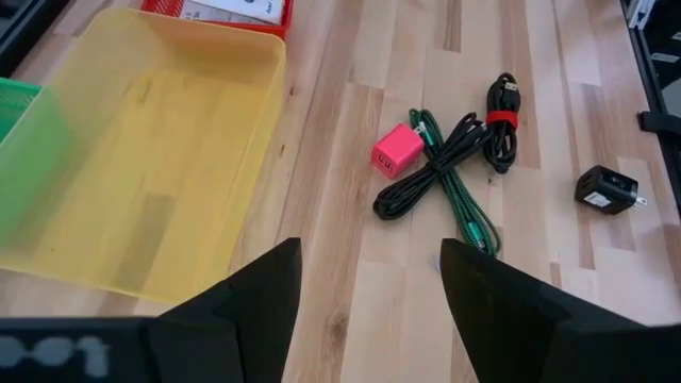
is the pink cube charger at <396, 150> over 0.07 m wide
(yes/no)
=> no
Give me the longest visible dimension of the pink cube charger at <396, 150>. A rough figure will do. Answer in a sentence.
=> It comes to about 0.07 m.
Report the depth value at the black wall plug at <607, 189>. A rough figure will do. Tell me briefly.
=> About 0.32 m from the camera.
